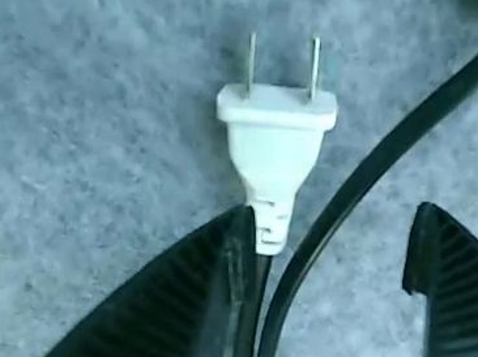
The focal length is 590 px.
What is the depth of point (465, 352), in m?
0.086
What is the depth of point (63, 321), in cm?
15.3
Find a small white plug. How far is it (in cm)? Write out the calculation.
Pixel: (278, 124)
Edges: (231, 153), (334, 124)
Span in pixels = sqrt((334 - 231)**2 + (153 - 124)**2) = 107 px
Actual span ~ 2.3 cm
Distance = focal length * actual span / span in pixels = 590 * 2.3 / 107 = 12.7 cm
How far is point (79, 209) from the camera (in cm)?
13.9
